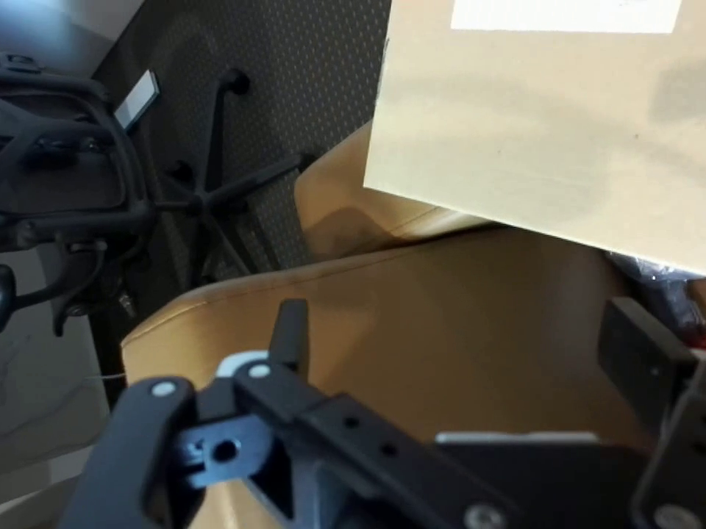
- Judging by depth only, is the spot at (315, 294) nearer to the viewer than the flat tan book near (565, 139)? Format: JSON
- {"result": false}
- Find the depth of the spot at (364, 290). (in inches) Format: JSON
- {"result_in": 14.8}
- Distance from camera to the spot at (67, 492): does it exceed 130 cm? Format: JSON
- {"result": true}
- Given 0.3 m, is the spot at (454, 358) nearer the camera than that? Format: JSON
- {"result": false}
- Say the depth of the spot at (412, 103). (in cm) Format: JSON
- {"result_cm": 36.1}
